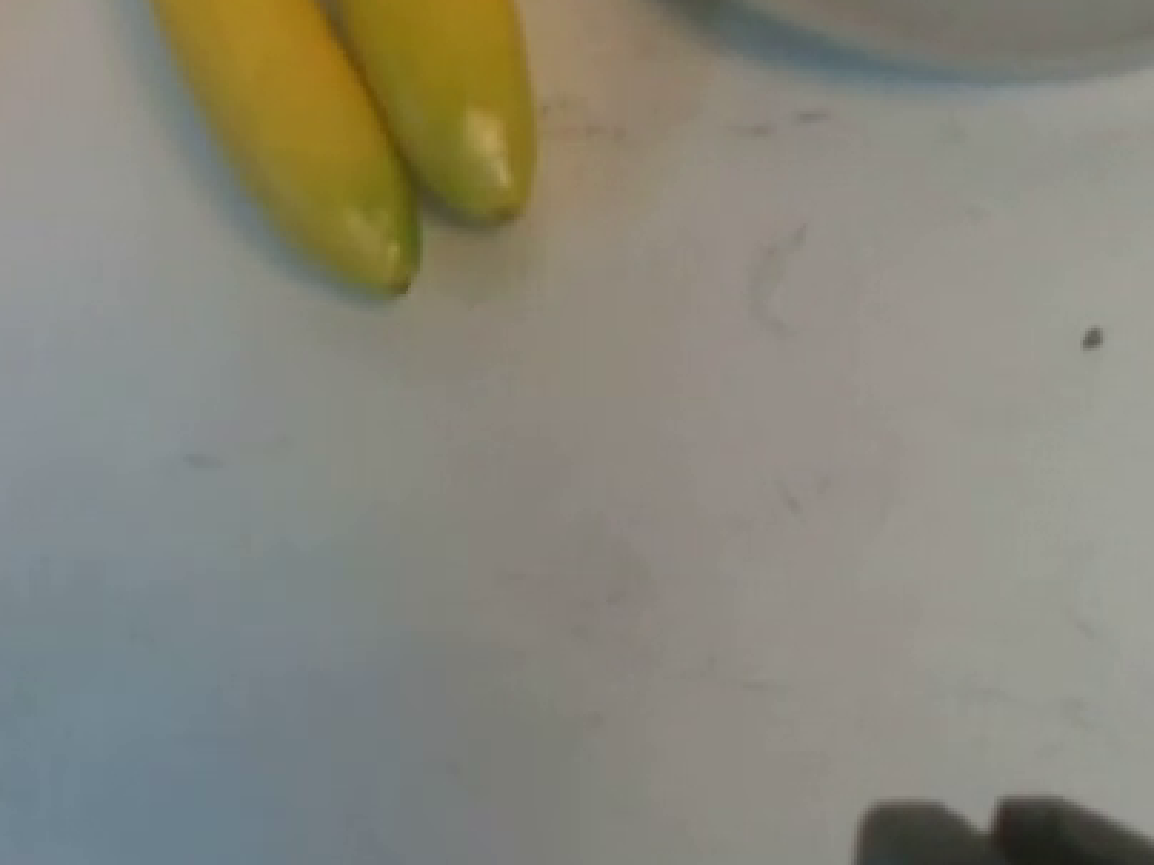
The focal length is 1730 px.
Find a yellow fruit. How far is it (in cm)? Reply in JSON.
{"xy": [278, 87], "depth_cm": 37.5}
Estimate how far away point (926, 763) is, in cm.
31.0
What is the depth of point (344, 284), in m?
0.39
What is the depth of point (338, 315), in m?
0.39
